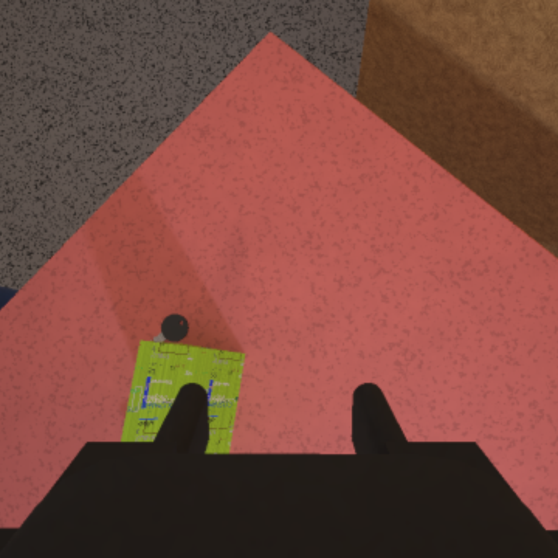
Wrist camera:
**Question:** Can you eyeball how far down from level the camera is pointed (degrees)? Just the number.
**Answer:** 80

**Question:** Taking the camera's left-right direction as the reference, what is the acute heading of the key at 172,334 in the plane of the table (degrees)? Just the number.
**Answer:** 52

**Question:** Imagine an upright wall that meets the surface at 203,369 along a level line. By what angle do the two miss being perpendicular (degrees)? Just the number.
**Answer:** 61

